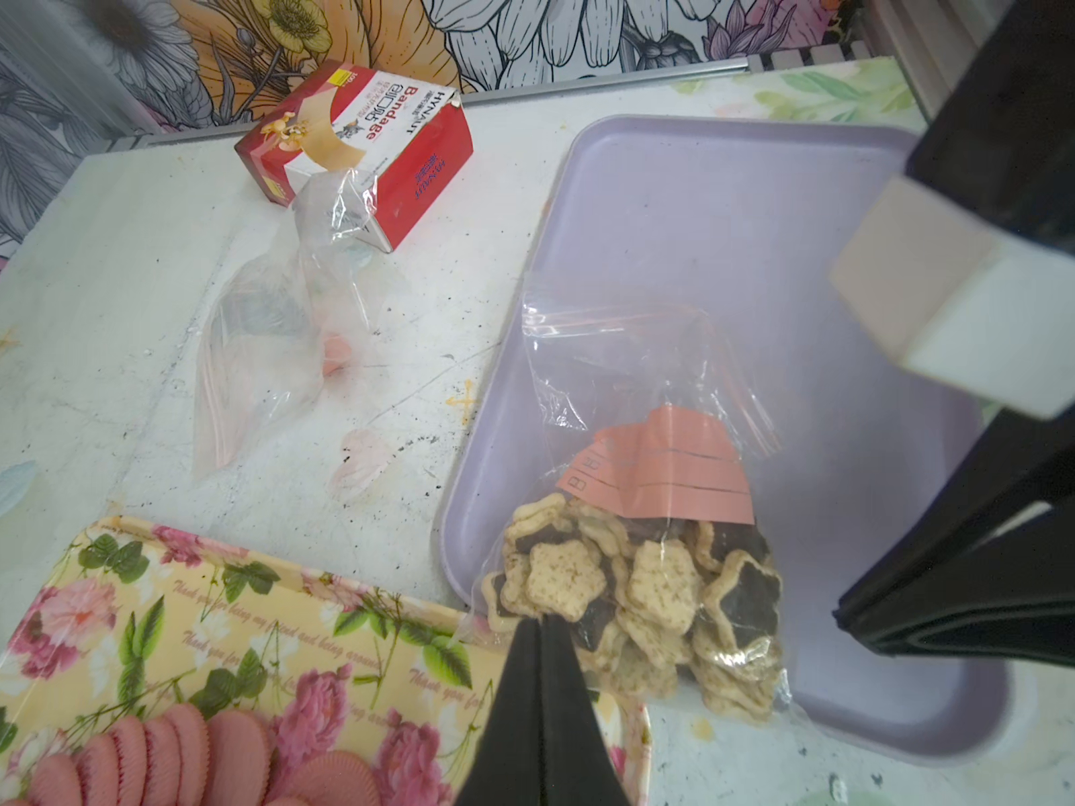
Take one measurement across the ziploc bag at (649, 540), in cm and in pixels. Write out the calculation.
True size ≈ 18.0 cm
Edges: (623, 694), (689, 307)
Size in the image = √((689 - 623)² + (694 - 307)²) = 393 px
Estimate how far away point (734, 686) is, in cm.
16.0
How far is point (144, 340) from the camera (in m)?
0.316
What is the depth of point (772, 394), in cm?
22.6
